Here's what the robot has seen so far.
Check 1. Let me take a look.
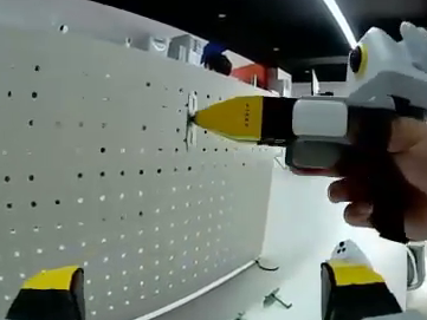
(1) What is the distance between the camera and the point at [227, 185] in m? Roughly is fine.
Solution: Approx. 0.4 meters
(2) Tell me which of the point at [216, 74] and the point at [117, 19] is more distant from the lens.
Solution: The point at [117, 19]
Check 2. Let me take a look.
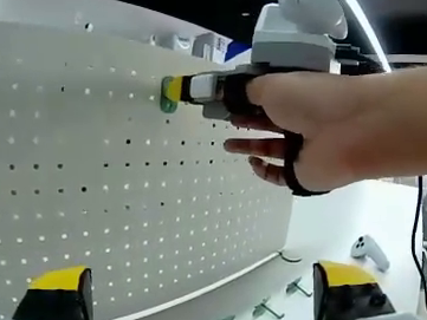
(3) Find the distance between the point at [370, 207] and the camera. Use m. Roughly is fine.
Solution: Approx. 1.0 meters
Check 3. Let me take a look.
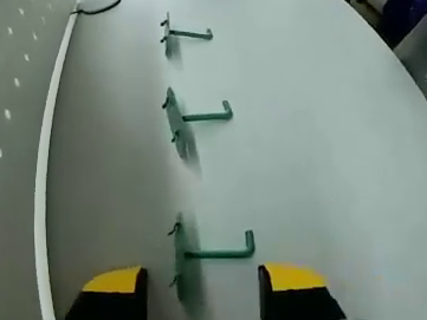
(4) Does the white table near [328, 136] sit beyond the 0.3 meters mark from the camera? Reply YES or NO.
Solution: NO
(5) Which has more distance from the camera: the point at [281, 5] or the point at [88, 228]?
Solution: The point at [281, 5]
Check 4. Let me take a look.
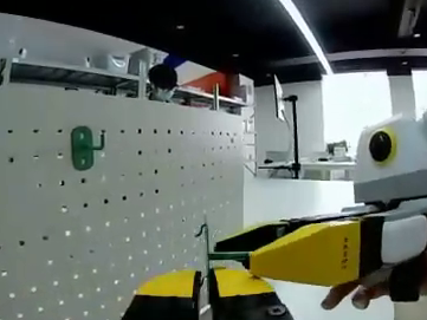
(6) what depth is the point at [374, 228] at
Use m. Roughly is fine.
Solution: Approx. 0.1 meters
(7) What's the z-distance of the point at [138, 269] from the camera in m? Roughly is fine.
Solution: Approx. 0.3 meters
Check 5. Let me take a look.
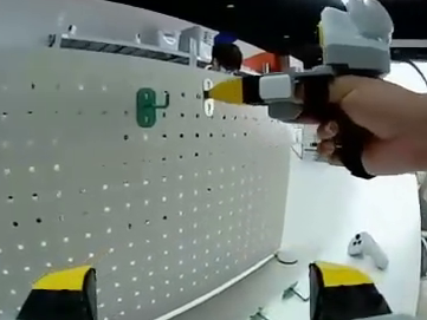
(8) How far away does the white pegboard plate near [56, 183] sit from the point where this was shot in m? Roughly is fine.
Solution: Approx. 0.2 meters
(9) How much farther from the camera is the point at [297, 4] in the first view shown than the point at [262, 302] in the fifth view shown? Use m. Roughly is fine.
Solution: 2.4 meters
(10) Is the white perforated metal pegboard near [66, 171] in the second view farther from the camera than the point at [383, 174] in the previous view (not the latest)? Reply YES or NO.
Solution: YES
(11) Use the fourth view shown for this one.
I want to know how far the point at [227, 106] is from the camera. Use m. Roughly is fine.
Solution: Approx. 4.5 meters
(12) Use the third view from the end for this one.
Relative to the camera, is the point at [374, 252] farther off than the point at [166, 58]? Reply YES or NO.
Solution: NO
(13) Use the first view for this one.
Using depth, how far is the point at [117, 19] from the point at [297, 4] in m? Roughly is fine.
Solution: Approx. 2.3 meters
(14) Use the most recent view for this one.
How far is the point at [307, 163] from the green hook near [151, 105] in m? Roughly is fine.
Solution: Approx. 1.8 meters
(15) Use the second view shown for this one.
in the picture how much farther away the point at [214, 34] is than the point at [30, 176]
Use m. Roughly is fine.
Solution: Approx. 2.7 meters
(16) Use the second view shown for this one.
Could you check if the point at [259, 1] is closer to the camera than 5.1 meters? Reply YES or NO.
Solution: YES
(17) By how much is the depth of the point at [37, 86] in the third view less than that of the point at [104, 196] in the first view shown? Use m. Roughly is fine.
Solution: 0.1 meters
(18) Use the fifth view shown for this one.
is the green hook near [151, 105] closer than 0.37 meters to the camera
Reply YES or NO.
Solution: YES
